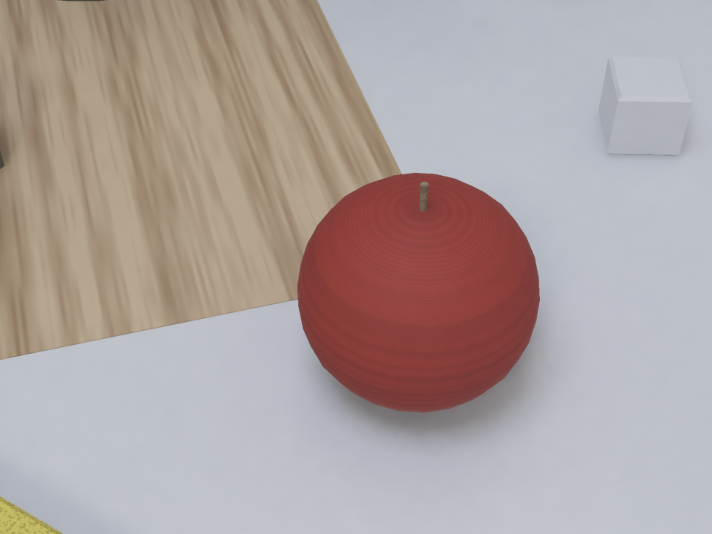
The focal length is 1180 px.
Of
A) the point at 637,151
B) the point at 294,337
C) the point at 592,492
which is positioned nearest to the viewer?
the point at 592,492

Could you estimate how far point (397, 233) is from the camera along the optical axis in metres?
0.362

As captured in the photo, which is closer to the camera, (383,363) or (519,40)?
(383,363)

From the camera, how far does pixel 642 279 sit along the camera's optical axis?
451 millimetres

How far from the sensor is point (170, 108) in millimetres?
524

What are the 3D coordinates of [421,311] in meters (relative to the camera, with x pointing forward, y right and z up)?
(0.354, 0.020, -0.013)

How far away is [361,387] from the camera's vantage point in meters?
0.375

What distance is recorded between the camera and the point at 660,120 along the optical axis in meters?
0.489

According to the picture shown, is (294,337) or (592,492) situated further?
(294,337)

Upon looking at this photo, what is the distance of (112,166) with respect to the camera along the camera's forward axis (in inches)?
19.50

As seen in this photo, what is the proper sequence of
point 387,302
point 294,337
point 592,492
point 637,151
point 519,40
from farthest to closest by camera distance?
point 519,40 → point 637,151 → point 294,337 → point 592,492 → point 387,302

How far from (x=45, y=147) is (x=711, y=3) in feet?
1.085

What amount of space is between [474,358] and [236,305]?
11.2cm

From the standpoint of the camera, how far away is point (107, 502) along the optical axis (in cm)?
37.8

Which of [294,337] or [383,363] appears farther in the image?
[294,337]

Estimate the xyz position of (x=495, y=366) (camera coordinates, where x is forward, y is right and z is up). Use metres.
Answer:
(0.371, 0.044, -0.031)

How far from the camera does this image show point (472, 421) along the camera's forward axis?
1.318ft

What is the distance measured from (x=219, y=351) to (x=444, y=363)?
3.87 inches

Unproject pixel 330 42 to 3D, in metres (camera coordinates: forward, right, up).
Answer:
(0.561, -0.012, 0.107)

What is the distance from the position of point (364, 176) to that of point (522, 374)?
0.392 feet

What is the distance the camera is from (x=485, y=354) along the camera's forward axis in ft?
1.195

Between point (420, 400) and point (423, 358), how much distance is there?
0.066 feet

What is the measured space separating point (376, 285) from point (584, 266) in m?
0.128
